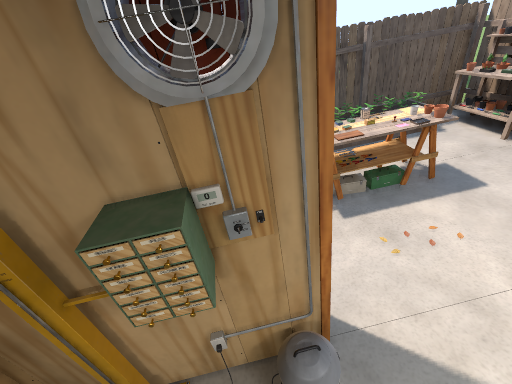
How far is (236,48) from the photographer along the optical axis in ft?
2.180

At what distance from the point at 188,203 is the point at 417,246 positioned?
2.333m

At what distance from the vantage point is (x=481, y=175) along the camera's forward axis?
305.1cm

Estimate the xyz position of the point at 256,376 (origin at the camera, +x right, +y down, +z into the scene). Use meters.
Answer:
(0.003, 1.237, 1.628)

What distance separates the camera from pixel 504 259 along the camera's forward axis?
6.747ft

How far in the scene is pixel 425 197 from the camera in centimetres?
286.8

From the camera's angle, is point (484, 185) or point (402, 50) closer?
point (484, 185)

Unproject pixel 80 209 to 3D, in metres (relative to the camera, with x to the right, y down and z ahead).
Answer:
(-0.647, 0.065, 0.895)

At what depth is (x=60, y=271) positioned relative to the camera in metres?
1.027

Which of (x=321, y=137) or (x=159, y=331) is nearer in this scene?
(x=321, y=137)

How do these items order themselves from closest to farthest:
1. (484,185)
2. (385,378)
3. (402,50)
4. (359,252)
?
(385,378)
(359,252)
(484,185)
(402,50)

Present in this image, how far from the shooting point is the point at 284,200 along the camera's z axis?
1.026 m

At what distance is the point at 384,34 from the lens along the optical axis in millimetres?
4144

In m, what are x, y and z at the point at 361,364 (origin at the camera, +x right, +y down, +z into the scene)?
(0.692, 1.132, 1.594)

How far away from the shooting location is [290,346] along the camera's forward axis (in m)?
1.343

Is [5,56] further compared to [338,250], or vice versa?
[338,250]

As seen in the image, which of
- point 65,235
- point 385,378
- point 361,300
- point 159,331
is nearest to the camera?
point 65,235

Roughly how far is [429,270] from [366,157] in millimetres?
1497

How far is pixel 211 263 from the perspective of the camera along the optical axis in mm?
1043

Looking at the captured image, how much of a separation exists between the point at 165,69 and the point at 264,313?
1327 millimetres

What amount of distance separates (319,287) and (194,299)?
78.2 cm

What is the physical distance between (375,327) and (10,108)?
7.433ft

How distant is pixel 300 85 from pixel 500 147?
14.396 feet
